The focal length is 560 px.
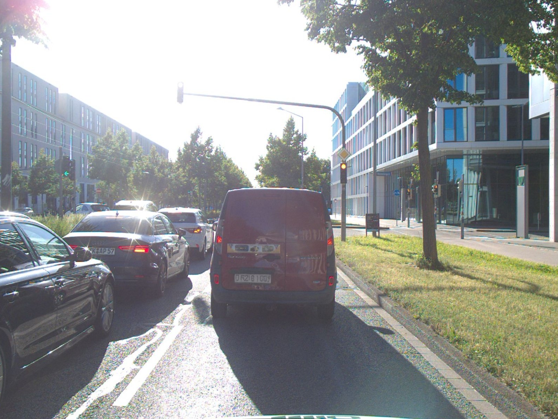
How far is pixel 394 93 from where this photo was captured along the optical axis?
14.1 m

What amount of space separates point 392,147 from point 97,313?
63.1 meters

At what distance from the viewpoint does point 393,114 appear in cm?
6775

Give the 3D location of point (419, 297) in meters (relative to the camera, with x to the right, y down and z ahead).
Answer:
(2.20, 1.32, 8.82)

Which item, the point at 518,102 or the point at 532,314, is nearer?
the point at 532,314

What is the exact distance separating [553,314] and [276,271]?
3.88 m

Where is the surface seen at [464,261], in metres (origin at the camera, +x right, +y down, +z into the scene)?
(5.27, 1.41, 15.93)

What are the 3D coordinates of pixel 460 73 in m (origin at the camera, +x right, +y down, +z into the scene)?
(4.66, -3.34, 14.39)

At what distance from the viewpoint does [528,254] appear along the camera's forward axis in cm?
2119

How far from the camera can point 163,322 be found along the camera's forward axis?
754 cm

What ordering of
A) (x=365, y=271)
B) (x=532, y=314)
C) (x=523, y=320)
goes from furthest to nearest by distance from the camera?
(x=365, y=271)
(x=532, y=314)
(x=523, y=320)

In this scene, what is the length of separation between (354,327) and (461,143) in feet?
146

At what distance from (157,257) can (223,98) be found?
49.9 ft

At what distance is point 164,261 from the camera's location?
9.66 metres

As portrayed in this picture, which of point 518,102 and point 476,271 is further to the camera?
point 518,102

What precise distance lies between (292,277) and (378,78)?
9.08 meters

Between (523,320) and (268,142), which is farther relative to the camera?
(268,142)

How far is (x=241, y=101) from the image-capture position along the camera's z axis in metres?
23.5

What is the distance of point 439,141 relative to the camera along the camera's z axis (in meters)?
49.3

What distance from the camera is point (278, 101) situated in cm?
2358

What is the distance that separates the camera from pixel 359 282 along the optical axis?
11.8m

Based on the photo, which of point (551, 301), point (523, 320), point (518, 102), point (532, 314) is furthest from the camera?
point (518, 102)

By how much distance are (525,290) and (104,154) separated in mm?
63785
